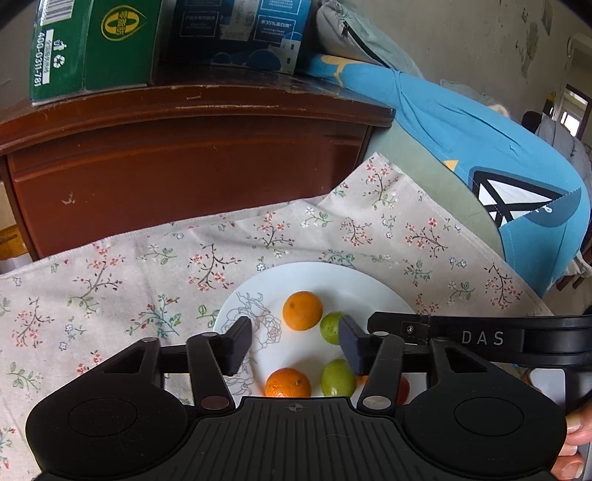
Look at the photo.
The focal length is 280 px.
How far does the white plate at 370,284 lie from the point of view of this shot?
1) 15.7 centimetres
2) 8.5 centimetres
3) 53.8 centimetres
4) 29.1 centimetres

4)

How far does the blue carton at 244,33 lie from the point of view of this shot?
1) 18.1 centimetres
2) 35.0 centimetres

2)

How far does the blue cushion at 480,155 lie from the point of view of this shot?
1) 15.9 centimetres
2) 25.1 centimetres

2)

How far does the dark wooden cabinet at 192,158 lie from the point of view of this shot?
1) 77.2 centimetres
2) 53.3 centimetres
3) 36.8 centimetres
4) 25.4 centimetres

4)

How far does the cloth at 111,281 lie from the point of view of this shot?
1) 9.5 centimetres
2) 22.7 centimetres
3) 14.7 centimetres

2)

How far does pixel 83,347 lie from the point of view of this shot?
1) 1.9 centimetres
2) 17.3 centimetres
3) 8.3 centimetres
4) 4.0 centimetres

2)

